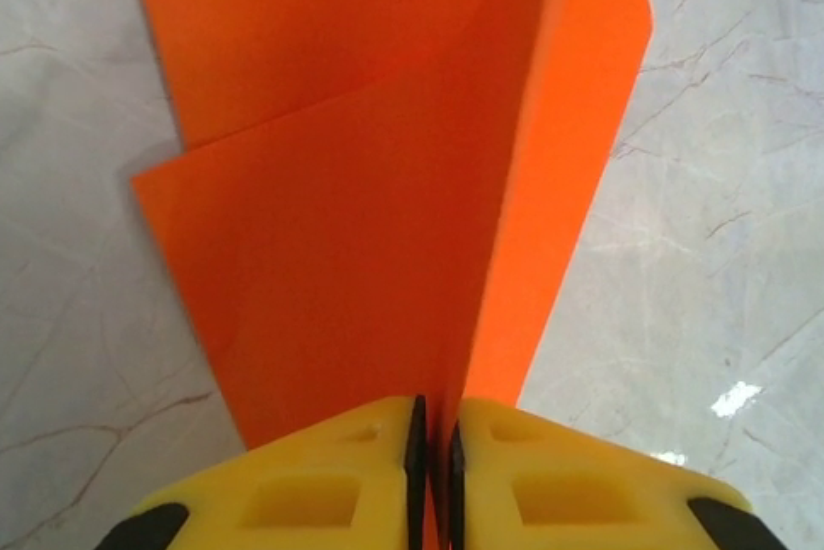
Question: Question for the scene: gripper goes 2 in ahead in its facing direction — is the plane seen at <389, 109> still beyond it? Answer yes or no.
Answer: No.

